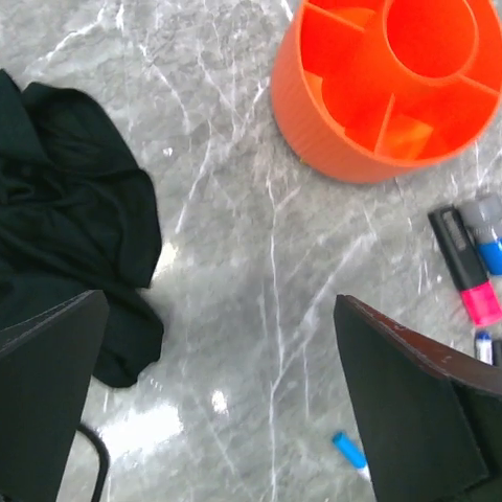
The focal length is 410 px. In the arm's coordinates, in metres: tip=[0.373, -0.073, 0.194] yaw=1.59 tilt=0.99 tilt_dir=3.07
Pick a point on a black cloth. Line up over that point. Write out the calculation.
Black cloth: at (30, 209)
Going straight down, the gripper lands at: (199, 298)
Gap right in the picture ≈ -0.120 m
Gap up in the picture ≈ 0.061 m
Picture right, in the arm's axes = (cos(yaw), sin(yaw)) = (cos(1.59), sin(1.59)) = (-0.019, 1.000)
Picture up, in the arm's axes = (-sin(yaw), cos(yaw)) = (-1.000, -0.019)
Move = gap right * picture right + gap up * picture up = -0.120 * (-0.019, 1.000) + 0.061 * (-1.000, -0.019) = (-0.059, -0.121) m
Goal = tip + move = (0.373, -0.073) + (-0.059, -0.121) = (0.314, -0.194) m
Distance to move = sqrt((-0.059)^2 + (-0.121)^2) = 0.135 m
Lined up already (within 0.02 m)? 0.135 >= 0.02, so no
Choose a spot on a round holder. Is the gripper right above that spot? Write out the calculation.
Round holder: at (386, 86)
Going straight down, the gripper lands at: (199, 298)
Gap right in the picture ≈ 0.111 m
Gap up in the picture ≈ 0.134 m
Picture right, in the arm's axes = (cos(yaw), sin(yaw)) = (cos(1.59), sin(1.59)) = (-0.019, 1.000)
Picture up, in the arm's axes = (-sin(yaw), cos(yaw)) = (-1.000, -0.019)
Move = gap right * picture right + gap up * picture up = 0.111 * (-0.019, 1.000) + 0.134 * (-1.000, -0.019) = (-0.136, 0.108) m
Goal = tip + move = (0.373, -0.073) + (-0.136, 0.108) = (0.237, 0.035) m
Distance to move = sqrt((-0.136)^2 + 0.108^2) = 0.174 m
Lined up (within 0.02 m)? 0.174 >= 0.02, so no
